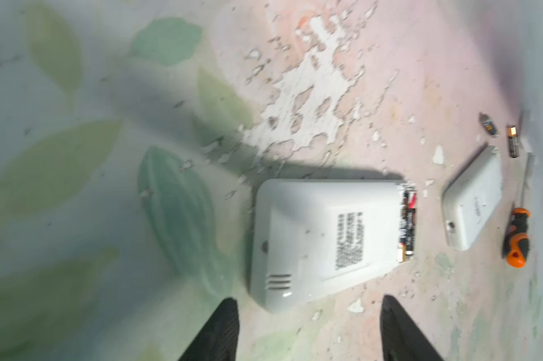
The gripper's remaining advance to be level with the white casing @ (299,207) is 0.037 m.
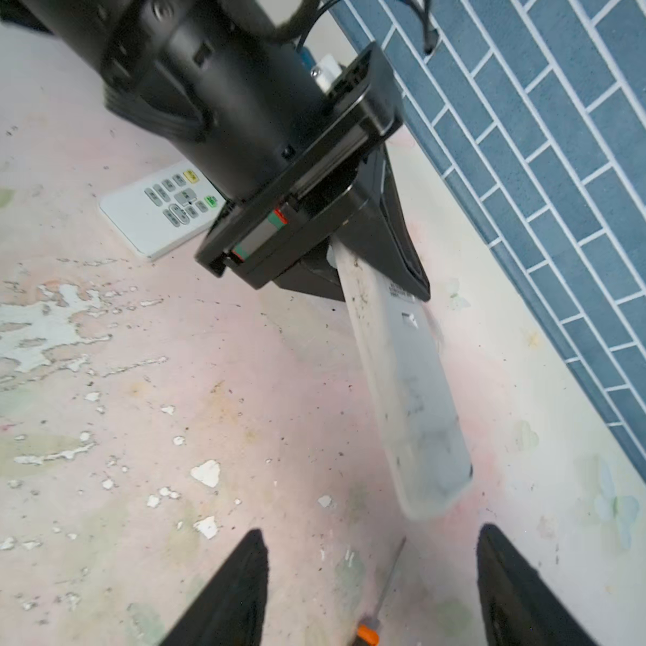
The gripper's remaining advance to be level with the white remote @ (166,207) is 0.273 m.
